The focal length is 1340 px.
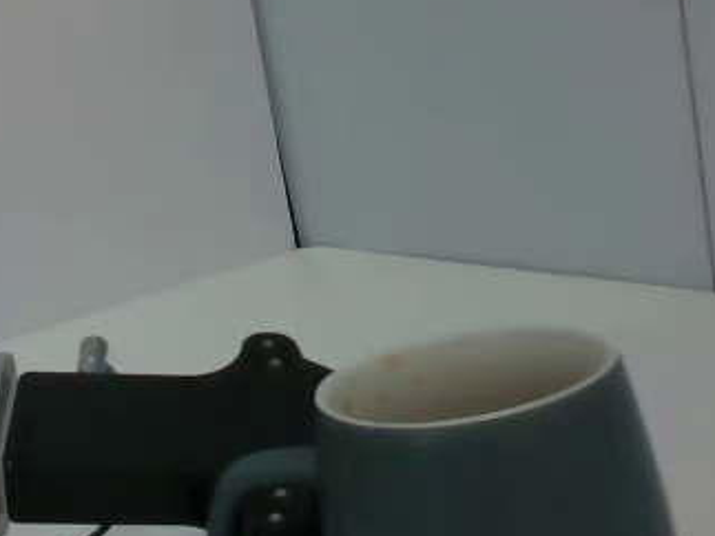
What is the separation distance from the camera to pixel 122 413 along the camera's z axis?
0.40m

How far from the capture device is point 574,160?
2.444 feet

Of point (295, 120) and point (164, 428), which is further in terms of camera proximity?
point (295, 120)

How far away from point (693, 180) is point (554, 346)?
0.32 m

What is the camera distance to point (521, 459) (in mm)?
327

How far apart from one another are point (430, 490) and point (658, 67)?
1.322ft

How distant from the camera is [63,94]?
890 mm

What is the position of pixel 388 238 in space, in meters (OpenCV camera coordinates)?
(0.021, -0.020, 0.908)

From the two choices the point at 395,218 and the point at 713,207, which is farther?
the point at 395,218

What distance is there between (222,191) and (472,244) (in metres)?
0.22

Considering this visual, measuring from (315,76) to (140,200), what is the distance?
148mm

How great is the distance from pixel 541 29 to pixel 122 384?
403 mm

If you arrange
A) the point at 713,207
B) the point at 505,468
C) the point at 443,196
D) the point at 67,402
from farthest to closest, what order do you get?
the point at 443,196, the point at 713,207, the point at 67,402, the point at 505,468

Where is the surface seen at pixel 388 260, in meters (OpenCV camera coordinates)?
(0.021, -0.005, 0.915)

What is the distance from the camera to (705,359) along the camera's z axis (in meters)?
0.60

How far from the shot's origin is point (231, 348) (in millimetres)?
770

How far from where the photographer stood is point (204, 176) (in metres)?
0.96

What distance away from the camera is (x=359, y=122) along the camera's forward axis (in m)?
0.90

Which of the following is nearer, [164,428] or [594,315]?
[164,428]

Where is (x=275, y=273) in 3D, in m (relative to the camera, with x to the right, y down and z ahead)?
(-0.058, 0.004, 0.949)

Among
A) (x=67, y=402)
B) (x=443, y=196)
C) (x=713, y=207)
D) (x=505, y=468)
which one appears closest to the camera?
(x=505, y=468)

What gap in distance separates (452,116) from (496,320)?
15.2 centimetres

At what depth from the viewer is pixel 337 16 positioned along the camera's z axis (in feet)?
2.90
